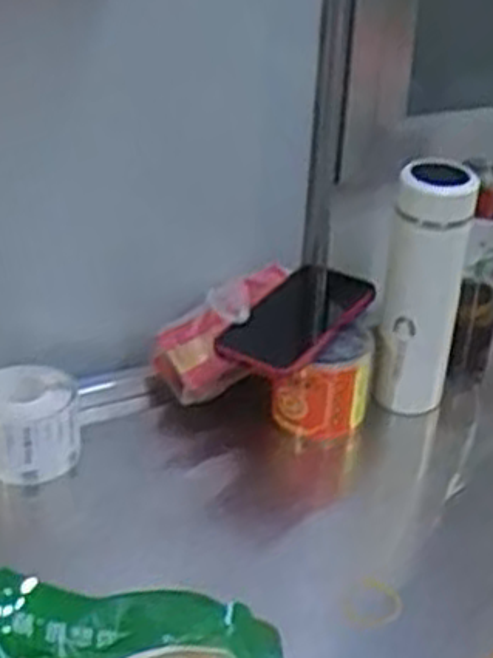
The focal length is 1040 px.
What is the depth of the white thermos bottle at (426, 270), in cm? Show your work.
Endpoints: (443, 157), (400, 414)
True size ≈ 23.1 cm
Apparent size = √((443 - 400)² + (414 - 157)²) = 261 px
Distance = focal length × true size / apparent size = 1040 × 23.1 / 261 = 92.0 cm
